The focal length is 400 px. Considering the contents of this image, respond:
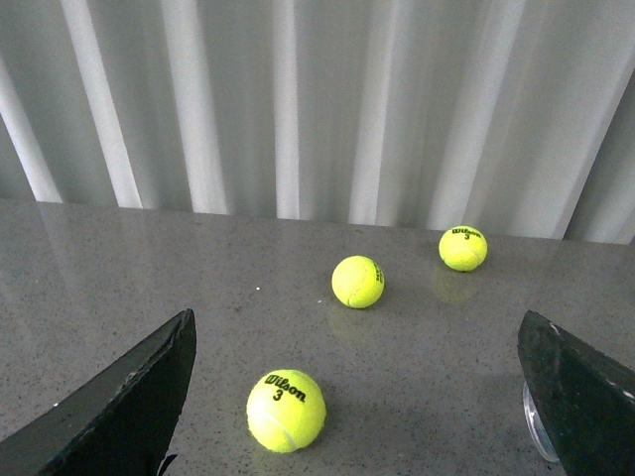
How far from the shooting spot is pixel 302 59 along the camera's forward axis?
56.9 cm

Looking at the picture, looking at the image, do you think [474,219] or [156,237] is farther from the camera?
[474,219]

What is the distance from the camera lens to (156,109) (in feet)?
2.137

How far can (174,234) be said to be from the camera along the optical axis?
25.59 inches

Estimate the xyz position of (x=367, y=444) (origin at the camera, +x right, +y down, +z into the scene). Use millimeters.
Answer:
(46, 183, 358)

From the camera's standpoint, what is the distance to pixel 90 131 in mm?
674

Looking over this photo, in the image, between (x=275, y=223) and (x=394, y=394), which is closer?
(x=394, y=394)

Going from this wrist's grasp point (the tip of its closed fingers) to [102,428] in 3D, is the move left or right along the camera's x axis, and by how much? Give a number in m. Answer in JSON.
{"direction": "left", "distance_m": 0.043}

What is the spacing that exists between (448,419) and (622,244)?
56.5 cm

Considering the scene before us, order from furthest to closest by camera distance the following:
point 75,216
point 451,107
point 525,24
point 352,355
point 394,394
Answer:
1. point 75,216
2. point 451,107
3. point 525,24
4. point 352,355
5. point 394,394

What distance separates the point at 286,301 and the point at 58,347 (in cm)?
26.3

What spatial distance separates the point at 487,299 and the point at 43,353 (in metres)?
0.551

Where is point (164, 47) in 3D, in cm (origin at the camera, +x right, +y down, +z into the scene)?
(-22.9, -29.5, 58.7)

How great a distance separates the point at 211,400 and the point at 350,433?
0.138m

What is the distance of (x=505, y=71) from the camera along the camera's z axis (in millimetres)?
563

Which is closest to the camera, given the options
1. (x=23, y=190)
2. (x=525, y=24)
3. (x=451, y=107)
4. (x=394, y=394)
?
(x=394, y=394)

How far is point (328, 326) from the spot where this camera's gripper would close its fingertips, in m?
0.391

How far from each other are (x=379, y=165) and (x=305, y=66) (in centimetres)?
19.1

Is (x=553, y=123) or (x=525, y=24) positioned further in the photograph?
(x=553, y=123)

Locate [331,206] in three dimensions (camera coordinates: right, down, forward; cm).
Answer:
(2.7, -6.7, 72.1)

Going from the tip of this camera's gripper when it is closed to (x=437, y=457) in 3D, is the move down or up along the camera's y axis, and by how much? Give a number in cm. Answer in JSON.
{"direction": "down", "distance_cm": 17.0}

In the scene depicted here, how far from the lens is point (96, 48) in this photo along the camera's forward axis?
0.565m

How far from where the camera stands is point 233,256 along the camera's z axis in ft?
1.987

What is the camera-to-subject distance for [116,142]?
0.653 metres

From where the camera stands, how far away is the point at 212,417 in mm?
370

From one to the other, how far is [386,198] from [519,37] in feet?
0.982

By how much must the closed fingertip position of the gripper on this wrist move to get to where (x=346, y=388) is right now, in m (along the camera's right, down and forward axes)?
(0.022, 0.128, 0.307)
